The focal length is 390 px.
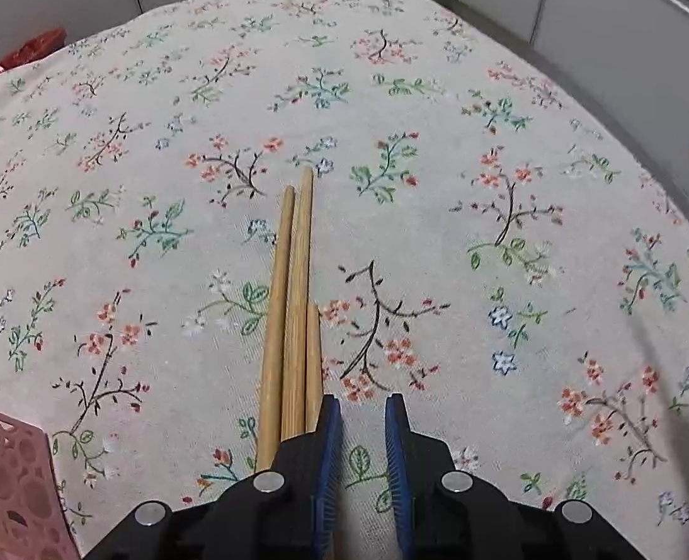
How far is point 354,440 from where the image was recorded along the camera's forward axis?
0.120m

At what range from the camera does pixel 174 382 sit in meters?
0.134

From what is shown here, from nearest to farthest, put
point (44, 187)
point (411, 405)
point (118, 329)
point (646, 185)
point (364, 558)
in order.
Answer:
point (364, 558) → point (411, 405) → point (118, 329) → point (646, 185) → point (44, 187)

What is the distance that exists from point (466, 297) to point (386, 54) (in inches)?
7.46

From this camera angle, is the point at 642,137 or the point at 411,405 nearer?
the point at 411,405

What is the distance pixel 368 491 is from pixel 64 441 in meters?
0.127

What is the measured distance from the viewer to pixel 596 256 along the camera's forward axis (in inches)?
5.89

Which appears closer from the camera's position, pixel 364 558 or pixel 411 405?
pixel 364 558

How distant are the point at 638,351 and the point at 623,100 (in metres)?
0.670

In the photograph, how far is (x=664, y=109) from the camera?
17.39 inches

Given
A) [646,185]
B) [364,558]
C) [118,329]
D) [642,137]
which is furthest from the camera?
[642,137]

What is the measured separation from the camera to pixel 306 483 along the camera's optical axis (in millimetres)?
76

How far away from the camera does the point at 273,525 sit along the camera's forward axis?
0.065 m

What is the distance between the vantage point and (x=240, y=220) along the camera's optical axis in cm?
16.9

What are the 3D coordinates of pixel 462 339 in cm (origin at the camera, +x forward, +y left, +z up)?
(13.6, -4.3, -2.1)

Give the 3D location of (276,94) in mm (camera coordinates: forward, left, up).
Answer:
(215, 42, 113)

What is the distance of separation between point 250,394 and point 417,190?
0.372ft

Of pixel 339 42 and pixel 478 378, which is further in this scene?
pixel 339 42

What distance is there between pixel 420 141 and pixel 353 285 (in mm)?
92

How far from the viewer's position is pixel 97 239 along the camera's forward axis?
0.560 ft

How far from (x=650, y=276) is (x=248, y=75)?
0.263 metres

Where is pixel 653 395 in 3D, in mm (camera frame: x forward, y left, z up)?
(116, -126, -44)

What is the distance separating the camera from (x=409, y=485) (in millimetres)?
75
